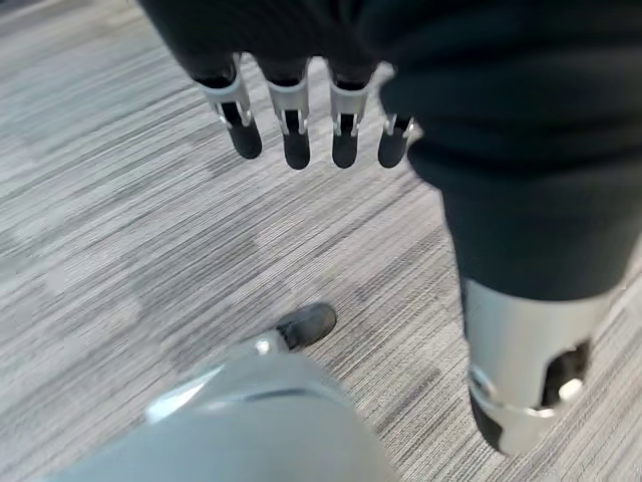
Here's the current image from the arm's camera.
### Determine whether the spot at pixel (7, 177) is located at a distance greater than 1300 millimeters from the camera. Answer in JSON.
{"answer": false}

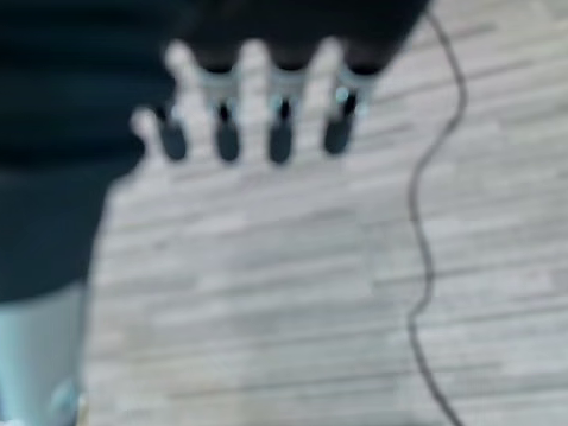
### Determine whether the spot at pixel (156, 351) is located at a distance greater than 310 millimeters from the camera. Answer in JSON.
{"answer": true}

